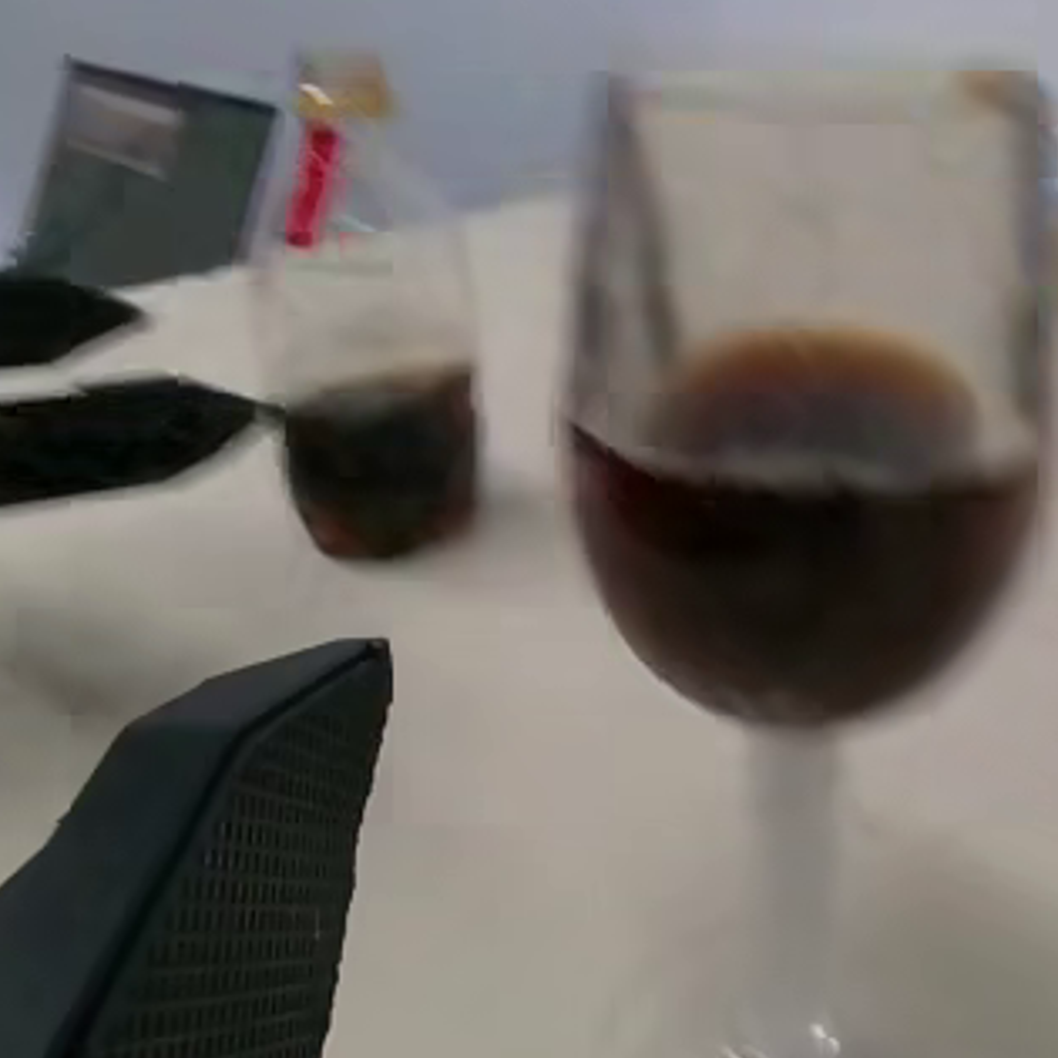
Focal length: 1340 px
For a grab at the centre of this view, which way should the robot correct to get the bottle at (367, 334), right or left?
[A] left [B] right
[A]
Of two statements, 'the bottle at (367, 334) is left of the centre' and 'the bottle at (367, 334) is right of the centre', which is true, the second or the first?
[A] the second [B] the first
[B]
